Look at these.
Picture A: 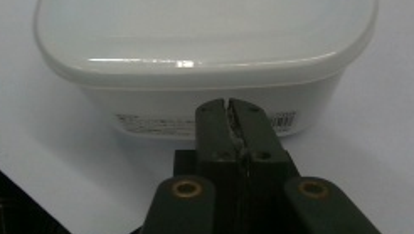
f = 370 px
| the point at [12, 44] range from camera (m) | 0.209 |
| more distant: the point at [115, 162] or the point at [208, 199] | point at [115, 162] |
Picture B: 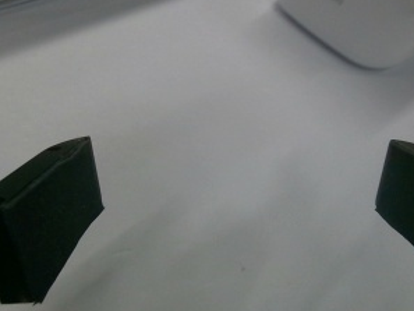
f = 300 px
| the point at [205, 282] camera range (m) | 0.114 |
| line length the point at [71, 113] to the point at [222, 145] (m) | 0.077 |
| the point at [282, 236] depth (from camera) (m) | 0.126 |
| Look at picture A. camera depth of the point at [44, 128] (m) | 0.183 |
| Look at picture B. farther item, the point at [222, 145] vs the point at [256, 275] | point at [222, 145] |
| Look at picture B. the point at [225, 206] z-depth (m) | 0.132 |
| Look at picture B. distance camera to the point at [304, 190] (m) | 0.140 |
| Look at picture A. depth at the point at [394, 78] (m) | 0.178 |
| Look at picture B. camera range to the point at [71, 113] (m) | 0.154 |
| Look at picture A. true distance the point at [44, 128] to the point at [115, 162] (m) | 0.043 |
